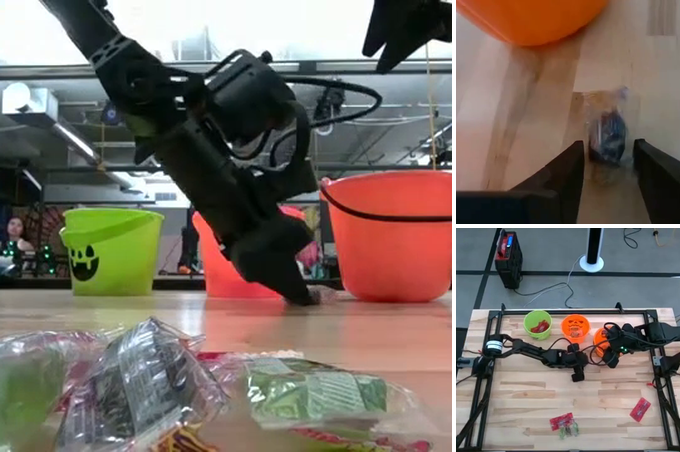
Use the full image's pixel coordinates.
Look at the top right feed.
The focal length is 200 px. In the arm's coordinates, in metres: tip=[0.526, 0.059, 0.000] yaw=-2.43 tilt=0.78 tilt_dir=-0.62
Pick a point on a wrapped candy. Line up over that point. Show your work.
Wrapped candy: pixel (604, 155)
Where the gripper would land: (610, 149)
Offset right in the picture ~ -0.003 m
Offset up in the picture ~ -0.004 m
Picture right, in the arm's axes = (cos(yaw), sin(yaw)) = (cos(-2.43), sin(-2.43)) = (-0.757, -0.653)
Picture up, in the arm's axes = (-sin(yaw), cos(yaw)) = (0.653, -0.757)
Move = offset right * picture right + offset up * picture up = -0.003 * (-0.757, -0.653) + (-0.004) * (0.653, -0.757) = (0.000, 0.005) m
New position = tip + move = (0.526, 0.059) + (0.000, 0.005) = (0.526, 0.064) m
Length of the move = sqrt(0.000**2 + 0.005**2) = 0.005 m
Lined up before moving (within 0.02 m)? 0.005 < 0.02, so yes
